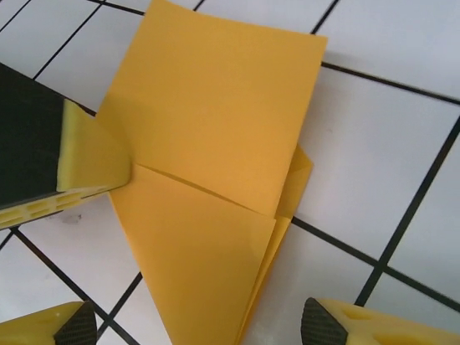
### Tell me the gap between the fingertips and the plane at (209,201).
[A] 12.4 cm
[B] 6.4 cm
[B]

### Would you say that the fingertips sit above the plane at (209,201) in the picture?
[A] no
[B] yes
[A]

